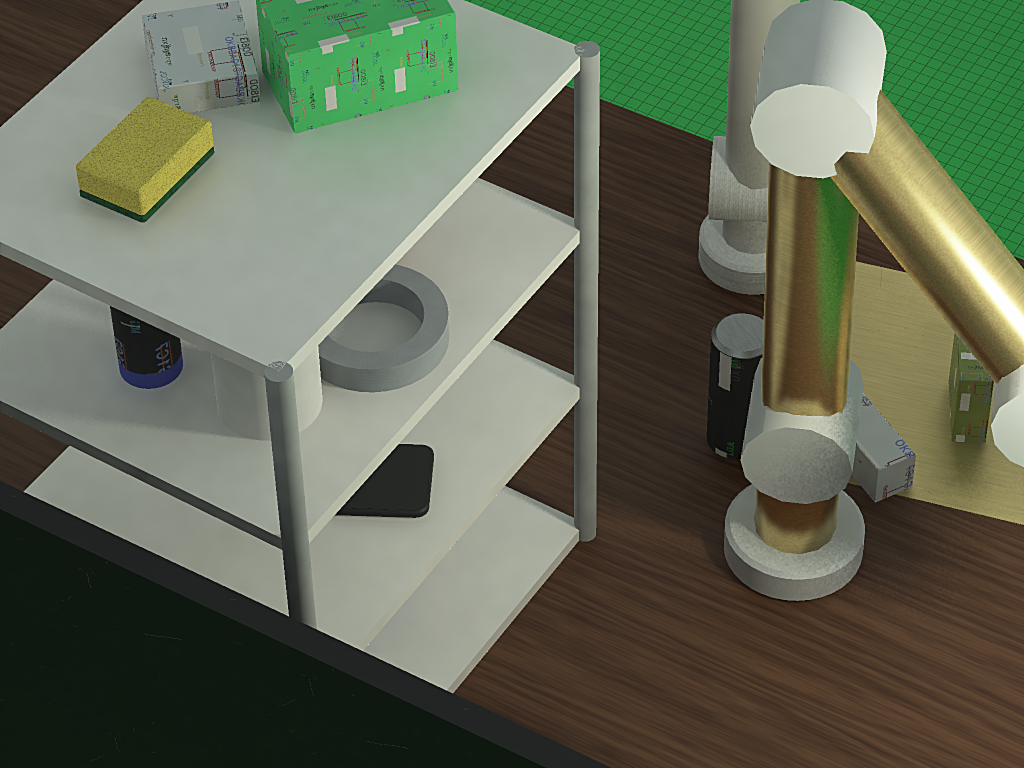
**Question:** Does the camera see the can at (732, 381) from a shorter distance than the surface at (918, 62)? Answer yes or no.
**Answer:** yes

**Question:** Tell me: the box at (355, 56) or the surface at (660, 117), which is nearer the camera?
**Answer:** Of the box at (355, 56) and the surface at (660, 117), the one in front from the camera's view is the box at (355, 56).

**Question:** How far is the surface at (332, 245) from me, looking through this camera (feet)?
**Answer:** The surface at (332, 245) sits 7.1ft from the camera.

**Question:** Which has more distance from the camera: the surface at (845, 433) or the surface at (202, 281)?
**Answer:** Comparing how far the surface at (202, 281) and the surface at (845, 433) are from the camera, the farther is the surface at (845, 433).

